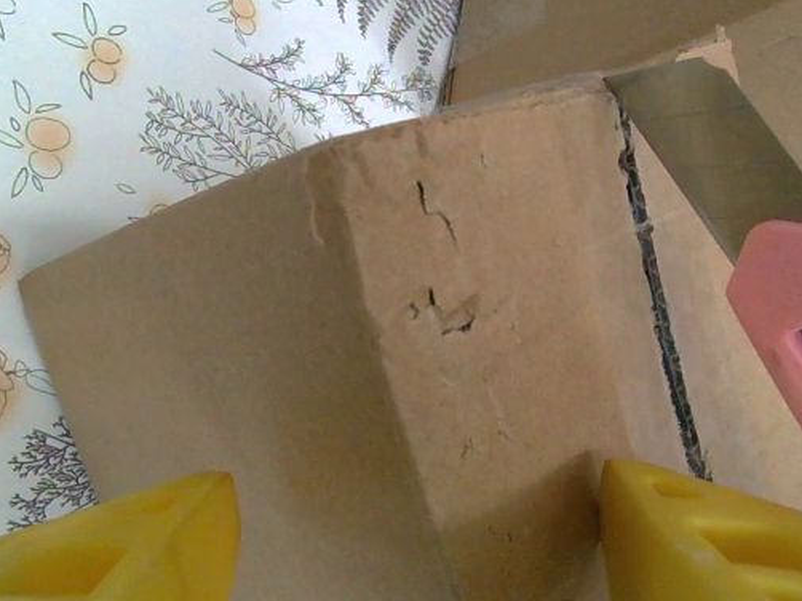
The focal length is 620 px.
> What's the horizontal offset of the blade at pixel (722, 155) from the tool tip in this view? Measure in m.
Right: 0.050 m.
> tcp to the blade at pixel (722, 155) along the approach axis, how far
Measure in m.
0.029 m.
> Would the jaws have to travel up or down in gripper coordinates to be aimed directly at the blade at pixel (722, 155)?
Up.
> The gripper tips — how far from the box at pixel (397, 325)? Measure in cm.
3.6 cm.
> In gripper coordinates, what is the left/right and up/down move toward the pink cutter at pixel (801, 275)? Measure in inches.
Right: 2.3 in / up: 1.2 in.
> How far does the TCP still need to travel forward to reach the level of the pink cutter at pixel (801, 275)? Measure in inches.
0.5 in.
